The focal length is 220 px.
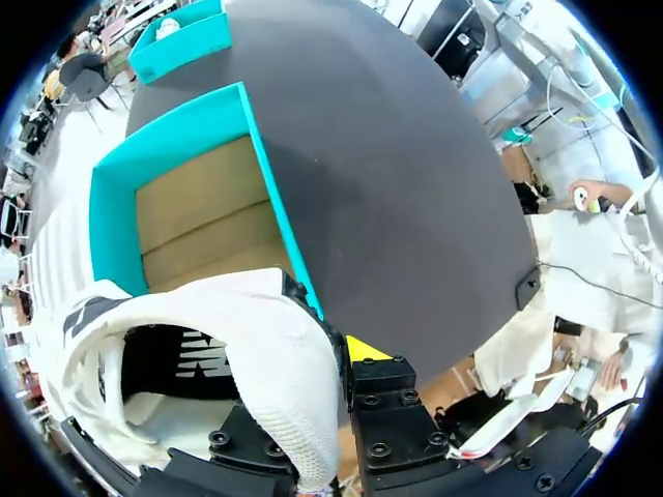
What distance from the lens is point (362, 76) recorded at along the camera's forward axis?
41.2cm

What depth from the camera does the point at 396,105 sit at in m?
0.415

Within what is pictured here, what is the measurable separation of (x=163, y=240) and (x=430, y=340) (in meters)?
0.539

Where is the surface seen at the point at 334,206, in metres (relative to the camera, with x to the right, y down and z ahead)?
(0.008, -0.081, 0.369)

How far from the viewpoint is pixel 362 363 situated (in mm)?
86

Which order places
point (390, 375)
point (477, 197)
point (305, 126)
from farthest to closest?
point (477, 197) → point (305, 126) → point (390, 375)

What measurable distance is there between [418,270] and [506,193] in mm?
391

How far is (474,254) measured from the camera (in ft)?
1.338

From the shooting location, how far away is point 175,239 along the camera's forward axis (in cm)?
31.7

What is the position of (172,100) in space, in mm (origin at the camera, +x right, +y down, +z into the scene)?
(-392, -381, 337)

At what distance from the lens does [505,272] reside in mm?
421

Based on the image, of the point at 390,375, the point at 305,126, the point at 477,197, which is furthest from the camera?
the point at 477,197

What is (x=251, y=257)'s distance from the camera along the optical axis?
0.336 m

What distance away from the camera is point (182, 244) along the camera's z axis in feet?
1.045

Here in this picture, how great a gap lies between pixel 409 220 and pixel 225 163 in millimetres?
357

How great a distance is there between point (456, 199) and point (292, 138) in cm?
36.3

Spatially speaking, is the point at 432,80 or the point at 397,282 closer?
the point at 397,282

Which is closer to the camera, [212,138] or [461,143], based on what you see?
[212,138]

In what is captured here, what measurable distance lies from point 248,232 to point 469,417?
3.696 feet

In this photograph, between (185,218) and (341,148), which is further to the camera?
(341,148)

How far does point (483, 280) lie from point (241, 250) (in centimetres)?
50.0

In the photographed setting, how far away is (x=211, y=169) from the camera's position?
337mm

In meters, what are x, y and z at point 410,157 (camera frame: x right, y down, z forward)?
(0.169, -0.200, 0.403)
